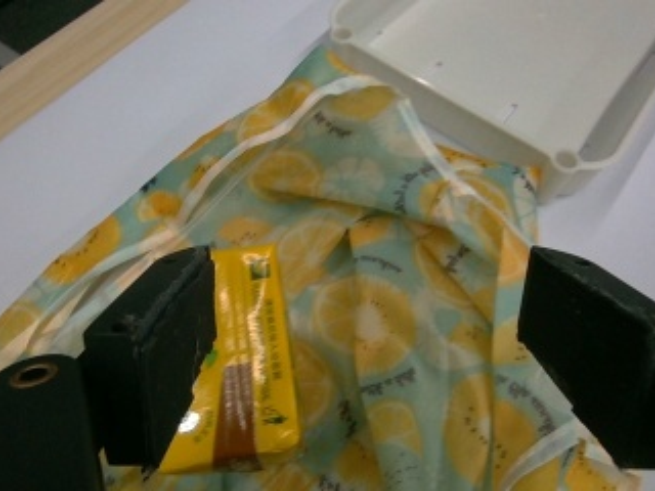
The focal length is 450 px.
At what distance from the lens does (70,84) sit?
355mm

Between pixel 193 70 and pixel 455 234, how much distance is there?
24.1 cm

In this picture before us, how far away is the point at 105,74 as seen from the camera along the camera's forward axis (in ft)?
1.09

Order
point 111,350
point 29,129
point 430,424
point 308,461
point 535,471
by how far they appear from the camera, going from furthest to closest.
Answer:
point 29,129, point 308,461, point 430,424, point 535,471, point 111,350

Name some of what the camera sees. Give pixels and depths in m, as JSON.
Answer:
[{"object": "yellow packet", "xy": [238, 359], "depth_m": 0.131}]

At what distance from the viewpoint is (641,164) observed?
0.954 feet

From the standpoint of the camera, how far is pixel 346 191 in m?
0.23

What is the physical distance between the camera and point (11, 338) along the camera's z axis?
0.21m

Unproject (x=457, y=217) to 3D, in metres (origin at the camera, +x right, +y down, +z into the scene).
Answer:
(0.062, -0.013, 0.210)

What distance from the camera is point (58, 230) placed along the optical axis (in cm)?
27.5

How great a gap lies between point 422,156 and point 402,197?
0.100ft

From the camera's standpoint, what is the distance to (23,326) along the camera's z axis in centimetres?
21.4

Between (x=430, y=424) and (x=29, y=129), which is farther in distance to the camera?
(x=29, y=129)

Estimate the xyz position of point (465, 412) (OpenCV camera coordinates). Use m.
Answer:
(0.057, 0.069, 0.184)

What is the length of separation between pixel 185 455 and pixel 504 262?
0.15 m

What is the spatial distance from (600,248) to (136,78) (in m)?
0.34

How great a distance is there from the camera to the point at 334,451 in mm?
205

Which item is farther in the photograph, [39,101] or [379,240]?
[39,101]
